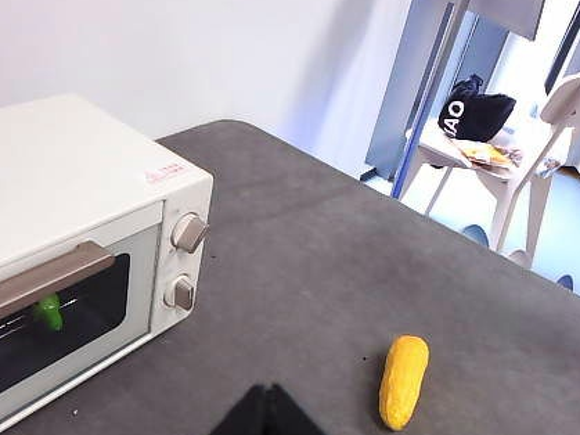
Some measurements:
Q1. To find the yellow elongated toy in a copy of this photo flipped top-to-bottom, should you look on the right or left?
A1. right

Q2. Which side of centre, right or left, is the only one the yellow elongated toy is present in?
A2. right

